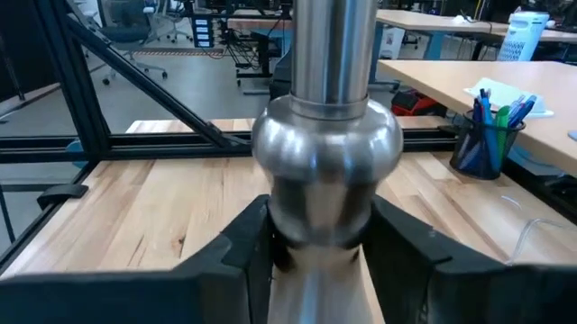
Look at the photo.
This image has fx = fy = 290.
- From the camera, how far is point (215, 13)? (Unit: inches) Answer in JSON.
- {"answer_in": 74.4}
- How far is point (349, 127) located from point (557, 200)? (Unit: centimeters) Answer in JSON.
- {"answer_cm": 54.4}
